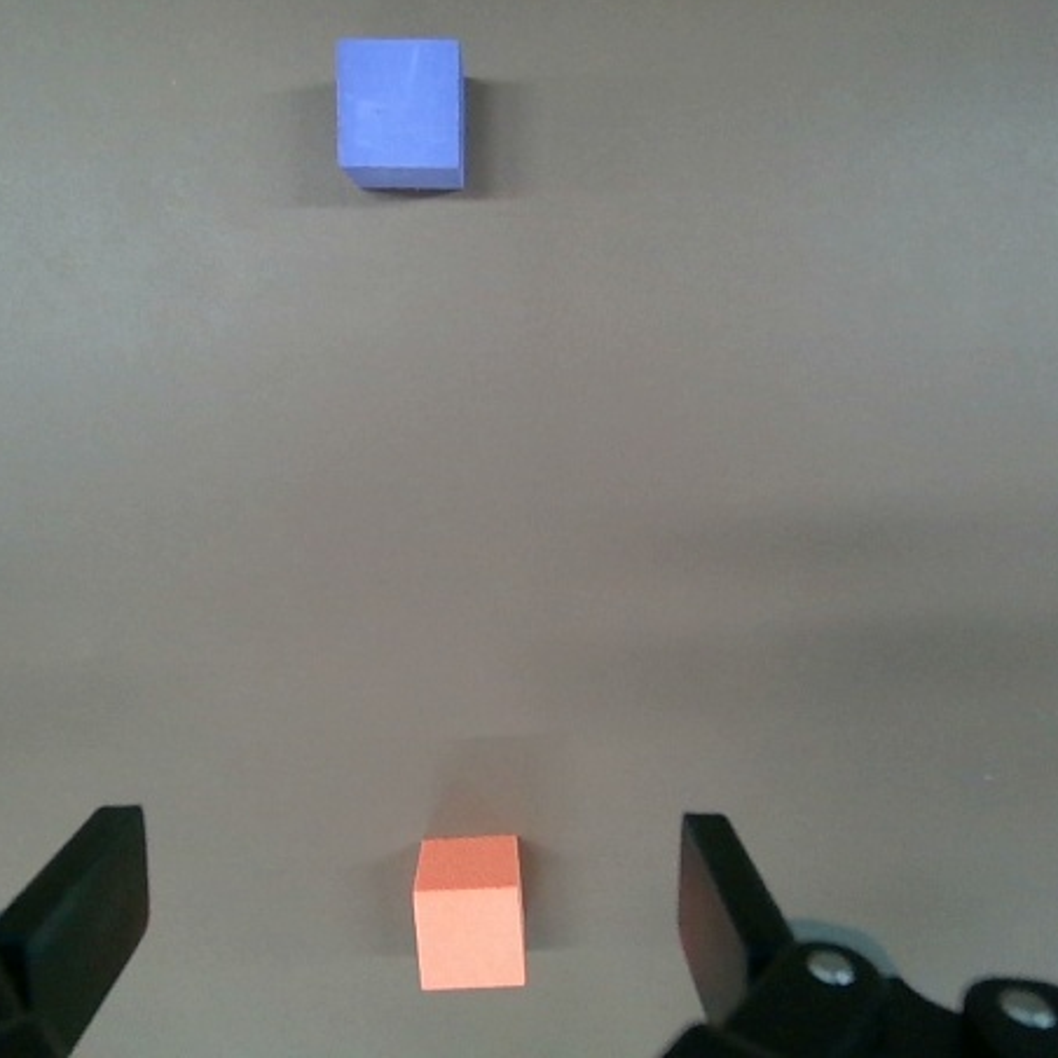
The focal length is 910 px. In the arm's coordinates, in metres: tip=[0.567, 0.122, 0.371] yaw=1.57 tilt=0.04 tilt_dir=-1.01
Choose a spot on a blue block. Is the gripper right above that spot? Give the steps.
Blue block: at (399, 97)
Where the gripper would land: (478, 514)
Error right in the picture ~ -0.034 m
Error up in the picture ~ 0.216 m
Picture right, in the arm's axes = (cos(yaw), sin(yaw)) = (cos(1.57), sin(1.57)) = (0.001, 1.000)
Picture up, in the arm's axes = (-sin(yaw), cos(yaw)) = (-1.000, 0.001)
Move = error right * picture right + error up * picture up = -0.034 * (0.001, 1.000) + 0.216 * (-1.000, 0.001) = (-0.216, -0.034) m
Goal = tip + move = (0.567, 0.122) + (-0.216, -0.034) = (0.351, 0.088) m
Distance to move = sqrt((-0.216)**2 + (-0.034)**2) = 0.219 m
Lined up (within 0.02 m)? 0.219 >= 0.02, so no
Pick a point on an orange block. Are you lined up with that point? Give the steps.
Orange block: at (466, 888)
Where the gripper would land: (478, 514)
Error right in the picture ~ -0.007 m
Error up in the picture ~ -0.208 m
Picture right, in the arm's axes = (cos(yaw), sin(yaw)) = (cos(1.57), sin(1.57)) = (0.001, 1.000)
Picture up, in the arm's axes = (-sin(yaw), cos(yaw)) = (-1.000, 0.001)
Move = error right * picture right + error up * picture up = -0.007 * (0.001, 1.000) + (-0.208) * (-1.000, 0.001) = (0.208, -0.007) m
Goal = tip + move = (0.567, 0.122) + (0.208, -0.007) = (0.775, 0.115) m
Distance to move = sqrt(0.208**2 + (-0.007)**2) = 0.208 m
Lined up (within 0.02 m)? 0.208 >= 0.02, so no
